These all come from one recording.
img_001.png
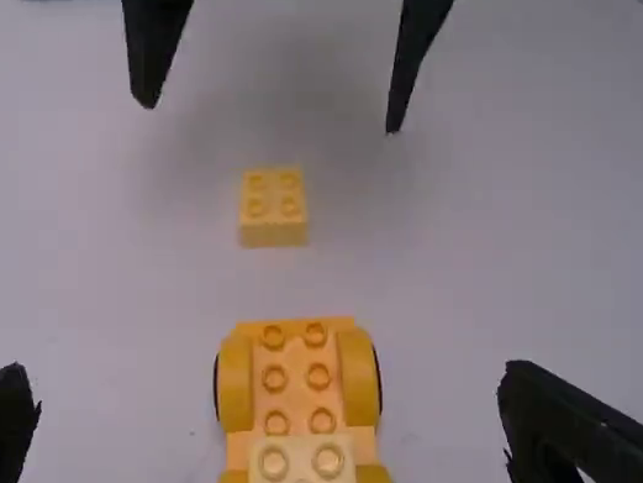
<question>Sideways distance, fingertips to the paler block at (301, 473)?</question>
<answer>Right 10 millimeters.</answer>
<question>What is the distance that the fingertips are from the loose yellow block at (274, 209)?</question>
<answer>138 millimeters.</answer>
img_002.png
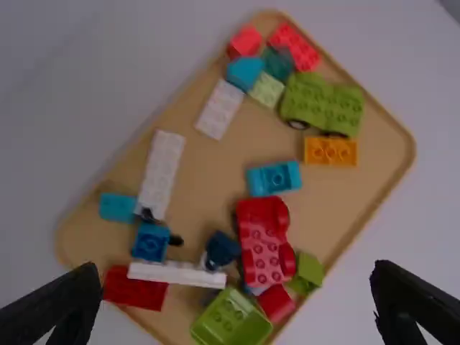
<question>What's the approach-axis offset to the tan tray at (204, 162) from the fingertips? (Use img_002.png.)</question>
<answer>229 millimeters.</answer>
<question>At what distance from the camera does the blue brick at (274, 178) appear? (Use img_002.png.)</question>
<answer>317 millimeters.</answer>
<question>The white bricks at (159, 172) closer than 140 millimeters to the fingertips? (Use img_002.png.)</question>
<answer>No.</answer>
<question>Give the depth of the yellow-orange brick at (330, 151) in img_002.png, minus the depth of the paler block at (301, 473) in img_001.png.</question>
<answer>182 millimeters.</answer>
